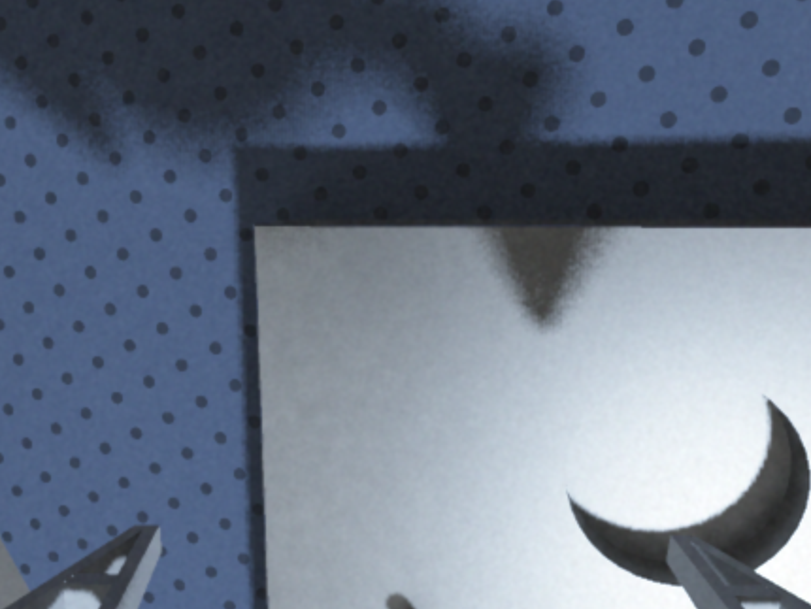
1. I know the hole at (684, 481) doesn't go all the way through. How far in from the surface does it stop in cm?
1.0
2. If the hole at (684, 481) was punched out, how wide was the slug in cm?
4.7
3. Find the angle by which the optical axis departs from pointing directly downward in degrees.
12
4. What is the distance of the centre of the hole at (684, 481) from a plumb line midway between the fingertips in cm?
5.0
